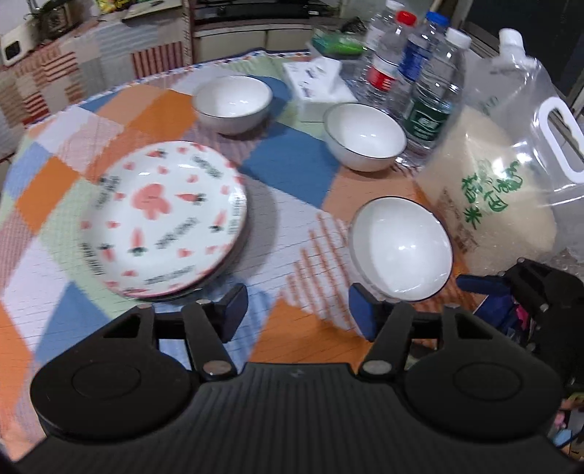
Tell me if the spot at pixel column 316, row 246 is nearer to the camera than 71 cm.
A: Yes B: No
A
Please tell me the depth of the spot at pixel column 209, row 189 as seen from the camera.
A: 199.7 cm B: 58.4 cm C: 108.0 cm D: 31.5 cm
D
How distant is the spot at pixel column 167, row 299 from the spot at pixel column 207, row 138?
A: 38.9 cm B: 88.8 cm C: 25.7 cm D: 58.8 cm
C
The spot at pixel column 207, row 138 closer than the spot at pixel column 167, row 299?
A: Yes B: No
B
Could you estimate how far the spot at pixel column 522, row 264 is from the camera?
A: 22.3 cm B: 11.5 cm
A
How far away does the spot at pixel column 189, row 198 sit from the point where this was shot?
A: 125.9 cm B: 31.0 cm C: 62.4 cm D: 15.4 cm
B
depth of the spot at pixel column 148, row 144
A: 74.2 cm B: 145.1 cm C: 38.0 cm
C
